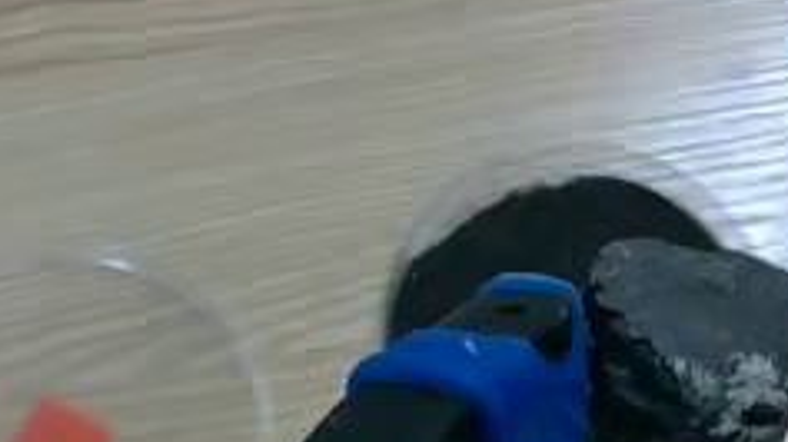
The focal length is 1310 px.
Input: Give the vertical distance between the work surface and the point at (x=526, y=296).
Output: 16.2 cm.
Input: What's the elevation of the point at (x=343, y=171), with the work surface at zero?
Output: 0.0 cm.
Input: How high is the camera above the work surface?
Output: 28.9 cm.
